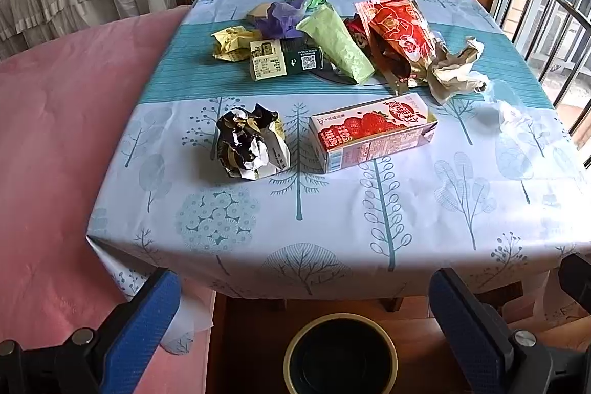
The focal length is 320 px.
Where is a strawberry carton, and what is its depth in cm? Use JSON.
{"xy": [349, 136], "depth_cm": 30.2}
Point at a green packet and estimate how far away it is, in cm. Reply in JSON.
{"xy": [323, 25], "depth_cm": 38.2}
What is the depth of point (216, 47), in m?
0.424
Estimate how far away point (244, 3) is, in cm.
56.0
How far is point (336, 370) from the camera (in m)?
0.726
